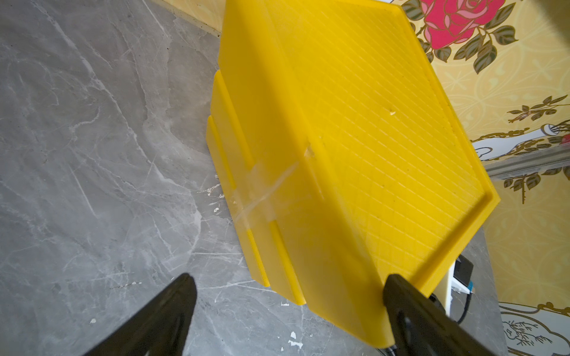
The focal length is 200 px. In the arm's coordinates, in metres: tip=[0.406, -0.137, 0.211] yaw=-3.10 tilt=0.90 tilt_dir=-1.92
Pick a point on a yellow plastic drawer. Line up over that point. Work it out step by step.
Yellow plastic drawer: pixel (361, 194)
Going straight down, the gripper lands at: (221, 260)
Gap right in the image ≈ 0.042 m
Gap up in the image ≈ 0.043 m
Image right, in the arm's axes = (cos(yaw), sin(yaw)) = (cos(-3.10), sin(-3.10)) = (-0.999, -0.042)
Image up, in the arm's axes = (-sin(yaw), cos(yaw)) = (0.042, -0.999)
Move = gap right × image right + gap up × image up = 0.042 × (-0.999, -0.042) + 0.043 × (0.042, -0.999) = (-0.040, -0.045) m
Target = tip + move = (0.406, -0.137) + (-0.040, -0.045) = (0.366, -0.182) m
Distance to move = √((-0.040)² + (-0.045)²) = 0.060 m
Lined up before the move (within 0.02 m)? 0.060 ≥ 0.02, so no
